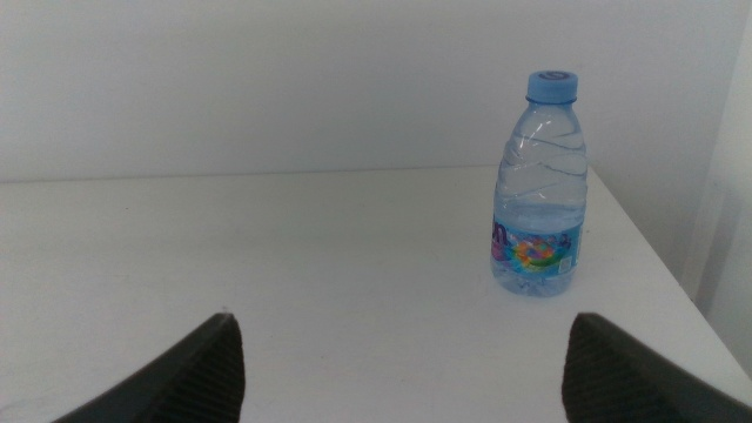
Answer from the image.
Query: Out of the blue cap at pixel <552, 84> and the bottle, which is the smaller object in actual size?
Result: blue cap
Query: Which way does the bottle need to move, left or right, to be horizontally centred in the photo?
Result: left
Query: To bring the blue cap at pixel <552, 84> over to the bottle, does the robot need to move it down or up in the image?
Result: down
